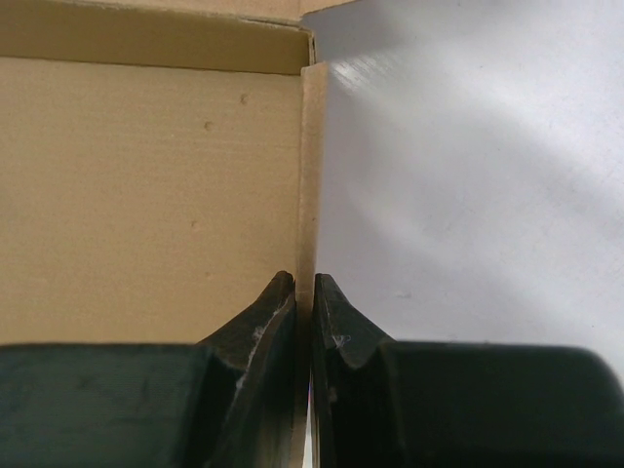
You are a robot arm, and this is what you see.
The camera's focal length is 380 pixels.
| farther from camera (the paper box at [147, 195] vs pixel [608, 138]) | paper box at [147, 195] |
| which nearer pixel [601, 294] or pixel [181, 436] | pixel [181, 436] |
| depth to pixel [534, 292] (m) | 0.160 |
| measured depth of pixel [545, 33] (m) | 0.130 |
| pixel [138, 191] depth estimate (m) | 0.167 |
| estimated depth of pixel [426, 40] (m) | 0.134 |
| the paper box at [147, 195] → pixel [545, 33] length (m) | 0.167 |
